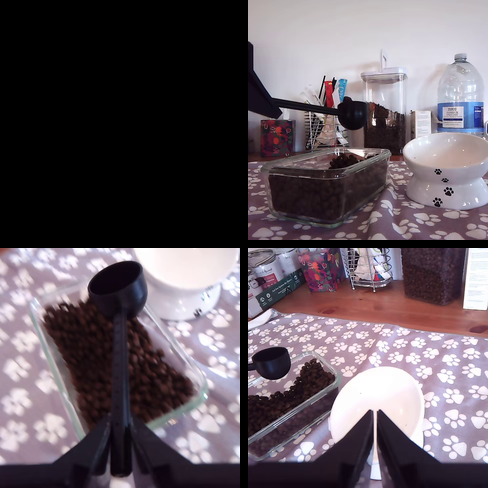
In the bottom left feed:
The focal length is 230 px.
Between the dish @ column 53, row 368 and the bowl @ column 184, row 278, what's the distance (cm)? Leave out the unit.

18.0

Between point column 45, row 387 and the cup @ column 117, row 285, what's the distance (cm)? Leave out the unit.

14.7

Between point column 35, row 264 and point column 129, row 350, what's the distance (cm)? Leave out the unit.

25.6

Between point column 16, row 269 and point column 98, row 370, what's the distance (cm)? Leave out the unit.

26.5

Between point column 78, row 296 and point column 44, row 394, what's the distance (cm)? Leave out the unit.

12.3

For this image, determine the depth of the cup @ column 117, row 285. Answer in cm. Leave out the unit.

19.2

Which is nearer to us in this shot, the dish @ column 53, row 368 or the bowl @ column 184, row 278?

dish

